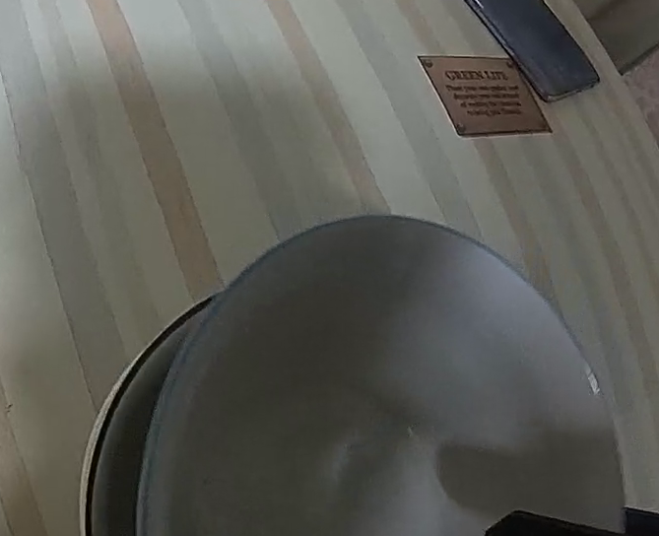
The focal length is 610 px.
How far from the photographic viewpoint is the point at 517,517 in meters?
0.118

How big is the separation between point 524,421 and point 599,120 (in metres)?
0.274

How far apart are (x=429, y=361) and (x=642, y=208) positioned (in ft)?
0.874

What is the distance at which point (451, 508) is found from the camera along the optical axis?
0.149 metres

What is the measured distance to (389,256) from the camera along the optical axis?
12.9 centimetres

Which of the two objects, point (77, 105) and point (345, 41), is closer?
point (77, 105)

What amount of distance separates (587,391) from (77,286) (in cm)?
16.5

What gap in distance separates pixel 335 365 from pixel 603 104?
0.308m

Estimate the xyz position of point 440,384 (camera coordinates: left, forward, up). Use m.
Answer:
(-0.028, 0.147, -0.028)

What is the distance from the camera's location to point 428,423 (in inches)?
5.92

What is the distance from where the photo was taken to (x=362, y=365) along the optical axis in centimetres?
14.6

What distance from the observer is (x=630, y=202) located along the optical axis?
334 millimetres

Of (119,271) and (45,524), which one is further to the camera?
(119,271)

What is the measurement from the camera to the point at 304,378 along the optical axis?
5.60 inches

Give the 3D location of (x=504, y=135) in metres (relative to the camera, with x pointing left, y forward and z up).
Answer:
(-0.093, 0.303, 0.071)

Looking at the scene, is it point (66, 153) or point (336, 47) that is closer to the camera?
point (66, 153)

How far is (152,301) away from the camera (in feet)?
0.676
